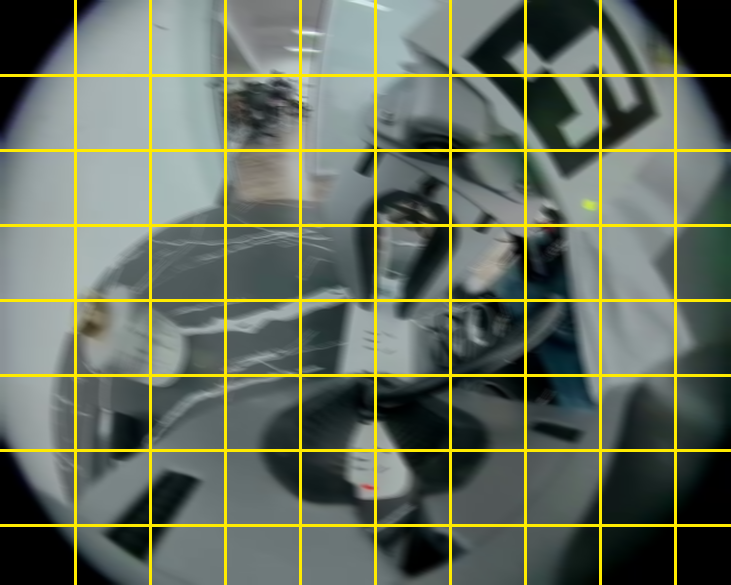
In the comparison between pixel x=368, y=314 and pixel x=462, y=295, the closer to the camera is pixel x=368, y=314.
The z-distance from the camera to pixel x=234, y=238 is 19.4 centimeters.
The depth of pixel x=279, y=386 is 12.2 centimeters.
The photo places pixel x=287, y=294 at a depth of 16.9 centimeters.
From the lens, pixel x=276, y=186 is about 149.5 centimeters away.
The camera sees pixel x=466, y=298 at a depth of 21.5 centimeters.
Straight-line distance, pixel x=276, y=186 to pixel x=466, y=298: 199.3 centimeters.
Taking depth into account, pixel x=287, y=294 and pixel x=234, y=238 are 12.5 centimeters apart.
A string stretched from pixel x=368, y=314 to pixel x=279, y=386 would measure 10.0 centimeters.
